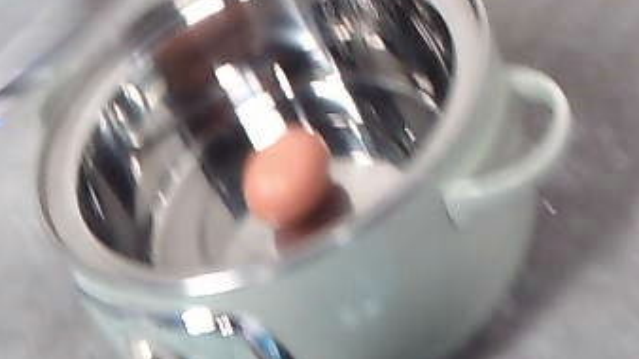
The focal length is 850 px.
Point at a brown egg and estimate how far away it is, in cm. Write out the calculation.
Position in the image: (286, 174)
Edges: (249, 209), (328, 150)
Size in pixels = √((328 − 249)² + (209 − 150)²) = 99 px
True size ≈ 5.3 cm
Depth = focal length × true size / size in pixels = 850 × 5.3 / 99 = 45.5 cm
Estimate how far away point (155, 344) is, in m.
0.381
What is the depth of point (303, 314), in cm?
35.6
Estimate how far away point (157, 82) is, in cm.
47.9
